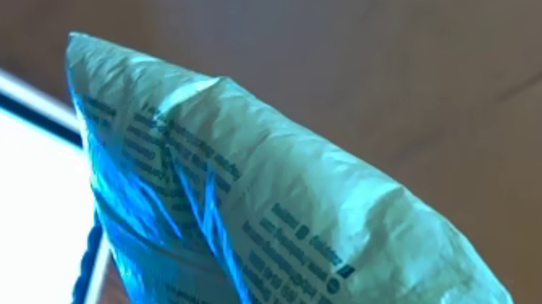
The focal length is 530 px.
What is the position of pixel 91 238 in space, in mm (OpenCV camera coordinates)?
(-65, 32, 201)

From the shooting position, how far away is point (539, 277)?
0.30m

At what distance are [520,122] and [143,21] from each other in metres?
0.18

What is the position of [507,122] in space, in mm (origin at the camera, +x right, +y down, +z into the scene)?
(117, -15, 248)

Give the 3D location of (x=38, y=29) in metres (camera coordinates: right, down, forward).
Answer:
(-0.105, -0.056, 0.251)

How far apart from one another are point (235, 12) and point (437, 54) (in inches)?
3.68

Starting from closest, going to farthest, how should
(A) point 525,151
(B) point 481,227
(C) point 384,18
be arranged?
(C) point 384,18 → (A) point 525,151 → (B) point 481,227

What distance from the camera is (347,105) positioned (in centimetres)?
25.3

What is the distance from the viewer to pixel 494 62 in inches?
9.16

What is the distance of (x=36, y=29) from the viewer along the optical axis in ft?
0.82

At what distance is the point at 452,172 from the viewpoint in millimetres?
267

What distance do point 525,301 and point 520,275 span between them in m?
0.02

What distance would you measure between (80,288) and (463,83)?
18.3 cm

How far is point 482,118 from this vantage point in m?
0.25

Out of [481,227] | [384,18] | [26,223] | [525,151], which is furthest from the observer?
[481,227]

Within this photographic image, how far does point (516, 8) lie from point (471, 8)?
20 millimetres

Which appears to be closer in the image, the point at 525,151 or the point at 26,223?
the point at 26,223

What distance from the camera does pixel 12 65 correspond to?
263 mm

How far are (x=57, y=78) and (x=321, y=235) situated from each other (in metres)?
0.22

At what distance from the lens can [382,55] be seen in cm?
23.8

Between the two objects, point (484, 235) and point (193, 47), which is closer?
point (193, 47)

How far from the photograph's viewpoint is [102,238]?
0.20m
